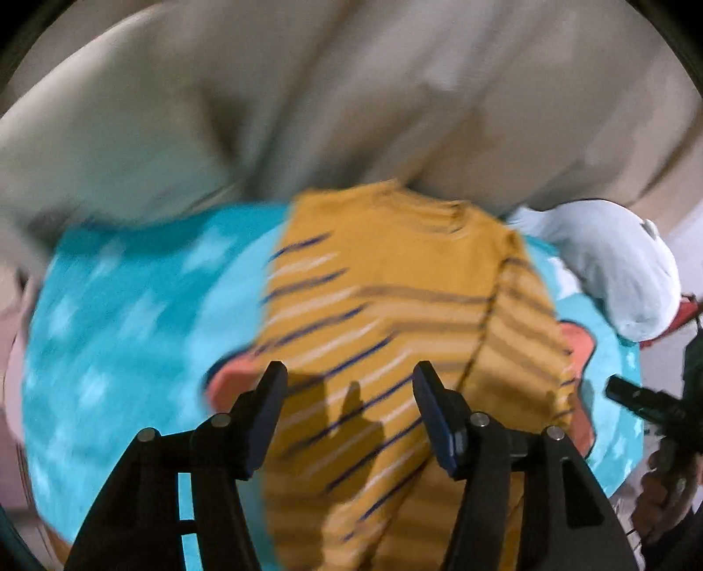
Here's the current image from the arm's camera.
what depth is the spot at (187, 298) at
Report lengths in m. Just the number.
0.248
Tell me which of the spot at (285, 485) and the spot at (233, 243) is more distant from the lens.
spot at (233, 243)
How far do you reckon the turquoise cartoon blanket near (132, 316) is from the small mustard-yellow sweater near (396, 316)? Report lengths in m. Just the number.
0.293
